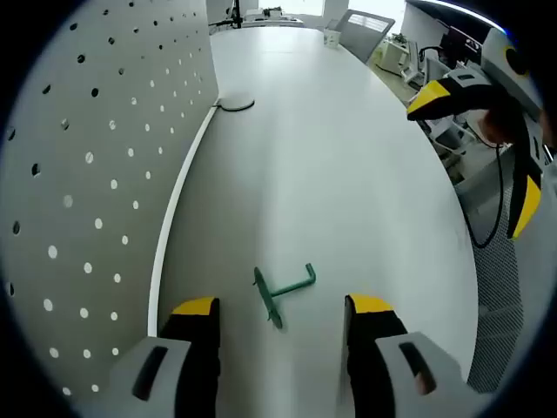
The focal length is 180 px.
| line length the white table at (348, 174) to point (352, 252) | 0.081 m |
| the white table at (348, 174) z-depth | 0.177 m |
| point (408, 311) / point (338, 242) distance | 0.094 m |
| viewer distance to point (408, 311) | 0.115 m |
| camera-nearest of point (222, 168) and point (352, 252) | point (352, 252) |
